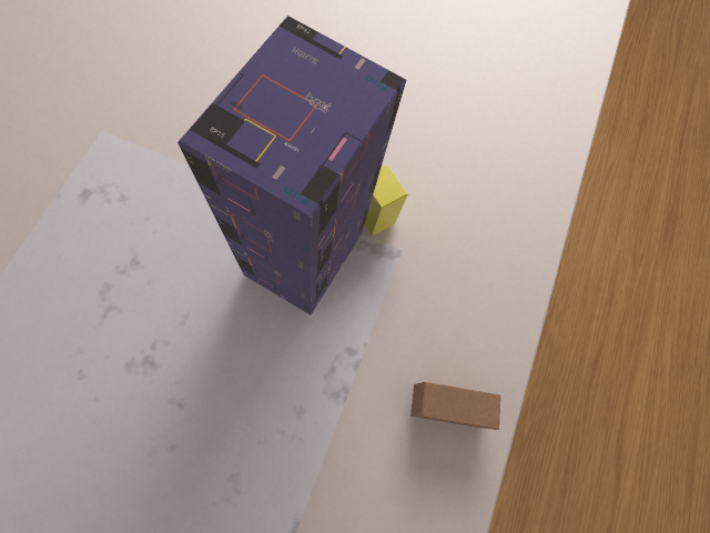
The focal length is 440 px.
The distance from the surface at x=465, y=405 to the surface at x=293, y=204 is 7.5 inches.
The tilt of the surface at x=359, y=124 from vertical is 90 deg.
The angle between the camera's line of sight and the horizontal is 71 deg.
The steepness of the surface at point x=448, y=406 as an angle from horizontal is 0 deg.
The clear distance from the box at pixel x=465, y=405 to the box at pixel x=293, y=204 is 3.5 inches.
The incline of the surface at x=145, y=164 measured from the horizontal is 0 deg.
